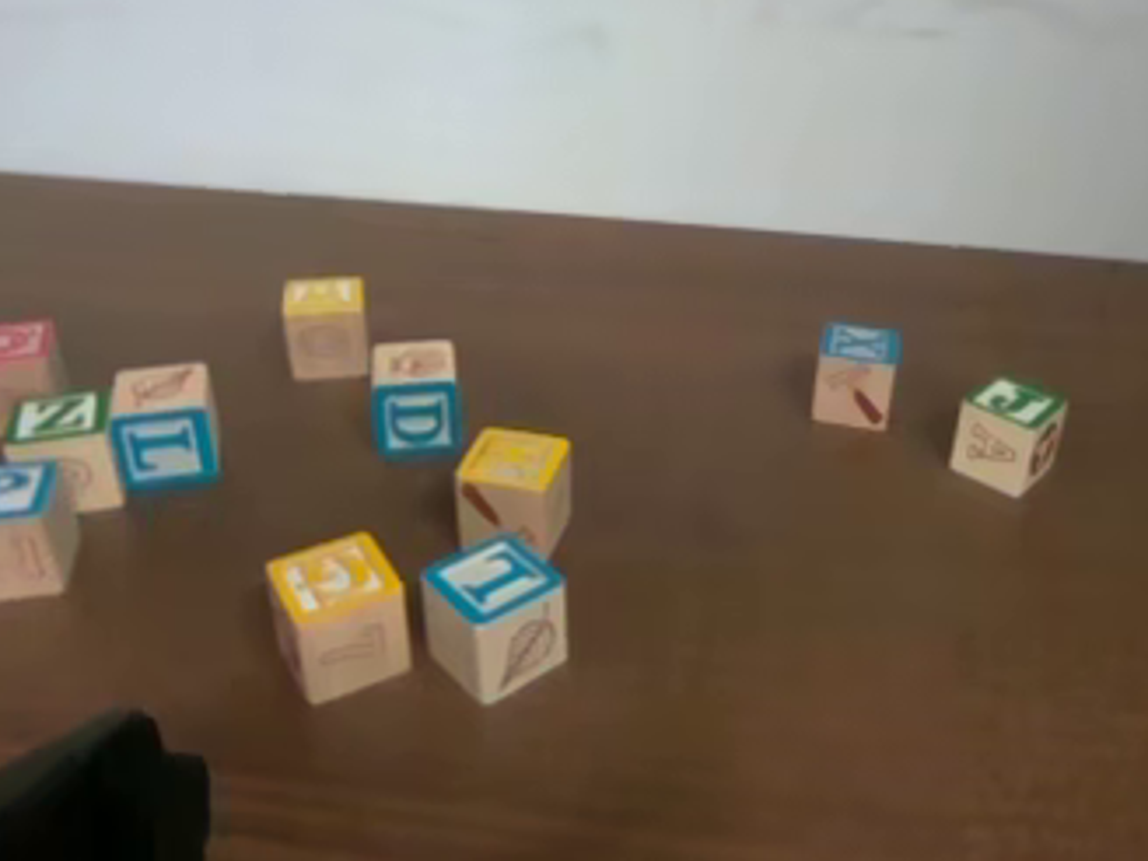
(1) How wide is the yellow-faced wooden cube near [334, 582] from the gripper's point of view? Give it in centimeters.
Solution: 3.6 centimeters or so.
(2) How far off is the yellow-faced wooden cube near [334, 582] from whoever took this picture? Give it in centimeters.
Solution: Estimated at 31.8 centimeters.
